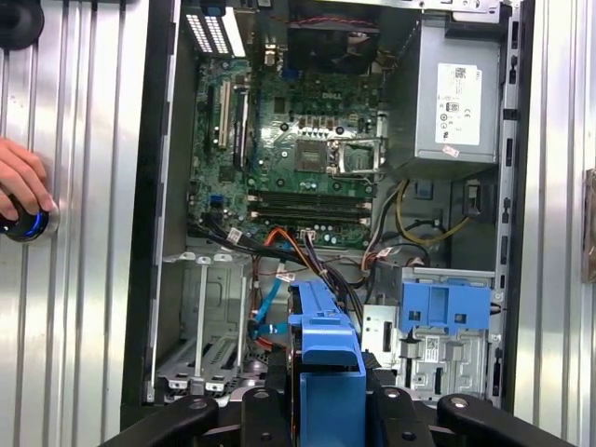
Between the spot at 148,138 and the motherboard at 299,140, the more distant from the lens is the motherboard at 299,140.
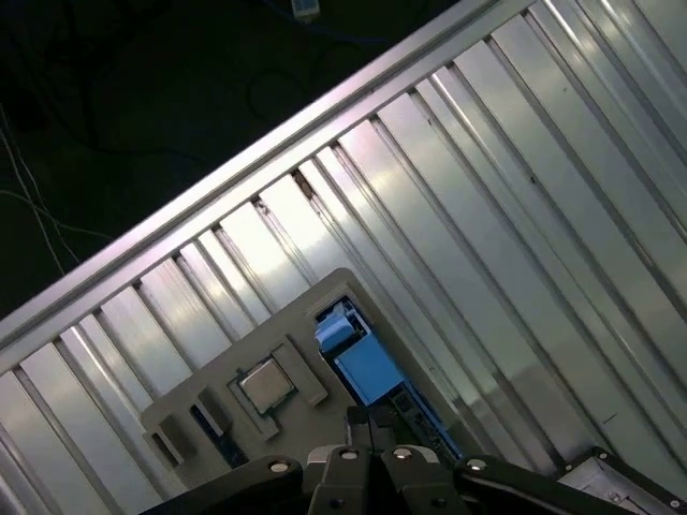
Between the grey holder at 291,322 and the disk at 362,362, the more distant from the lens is the grey holder.
